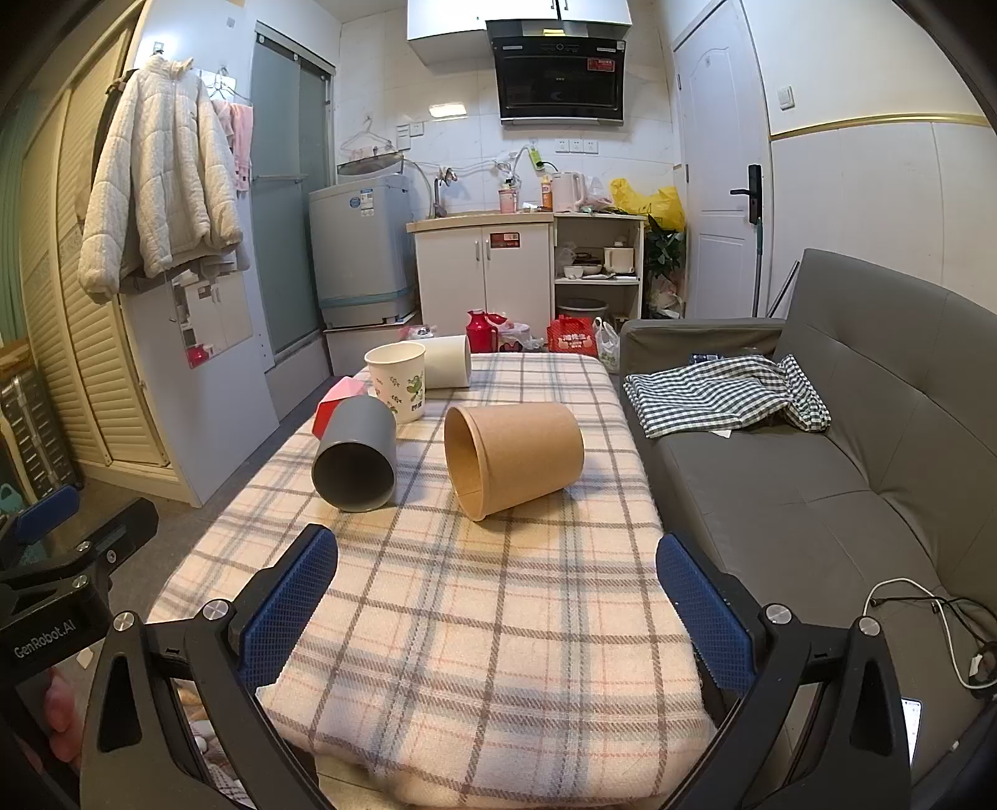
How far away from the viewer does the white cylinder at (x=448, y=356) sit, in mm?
488mm.
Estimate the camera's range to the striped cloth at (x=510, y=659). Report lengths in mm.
187mm.
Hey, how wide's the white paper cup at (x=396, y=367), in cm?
6.0cm.
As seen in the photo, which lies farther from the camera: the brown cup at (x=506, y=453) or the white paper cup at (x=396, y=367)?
The white paper cup.
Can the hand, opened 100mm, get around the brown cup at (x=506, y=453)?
Yes.
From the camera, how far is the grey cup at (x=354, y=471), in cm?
34.5cm.
